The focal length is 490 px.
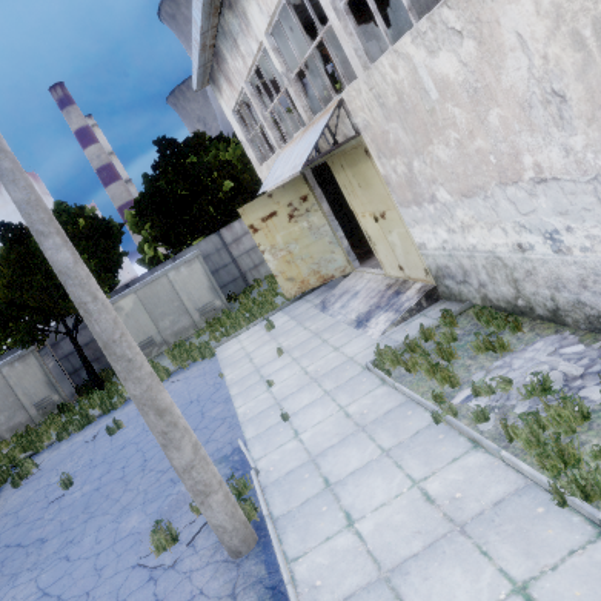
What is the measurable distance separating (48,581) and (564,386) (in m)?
9.47

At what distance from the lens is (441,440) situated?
24.5ft

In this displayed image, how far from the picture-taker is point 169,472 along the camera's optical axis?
10.8 meters

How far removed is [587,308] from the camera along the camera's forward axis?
26.3ft

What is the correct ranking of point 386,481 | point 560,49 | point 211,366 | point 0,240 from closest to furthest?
point 560,49, point 386,481, point 211,366, point 0,240

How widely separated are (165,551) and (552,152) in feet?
27.2

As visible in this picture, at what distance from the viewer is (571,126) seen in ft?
21.0

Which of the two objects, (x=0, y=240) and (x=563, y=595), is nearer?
(x=563, y=595)

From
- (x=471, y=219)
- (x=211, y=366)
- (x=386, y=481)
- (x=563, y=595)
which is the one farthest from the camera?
(x=211, y=366)

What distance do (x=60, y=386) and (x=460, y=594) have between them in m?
21.9

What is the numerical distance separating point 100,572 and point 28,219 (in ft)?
20.8

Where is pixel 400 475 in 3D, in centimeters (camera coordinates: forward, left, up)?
(716, -135, -244)

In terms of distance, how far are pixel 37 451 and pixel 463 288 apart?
1612 cm

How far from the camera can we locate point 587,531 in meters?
5.18

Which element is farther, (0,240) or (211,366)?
(0,240)

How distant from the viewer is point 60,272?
6071 millimetres

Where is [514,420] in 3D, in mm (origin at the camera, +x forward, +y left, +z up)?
(7162, -2849, -1622)

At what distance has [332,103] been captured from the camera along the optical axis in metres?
11.5

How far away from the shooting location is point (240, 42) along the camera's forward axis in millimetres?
15122

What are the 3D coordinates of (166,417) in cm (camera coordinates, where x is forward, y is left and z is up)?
(661, 186, -160)

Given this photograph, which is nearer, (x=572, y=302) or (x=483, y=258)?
(x=572, y=302)

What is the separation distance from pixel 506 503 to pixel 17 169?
23.2 feet

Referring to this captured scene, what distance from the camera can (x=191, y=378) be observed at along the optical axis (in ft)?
55.2
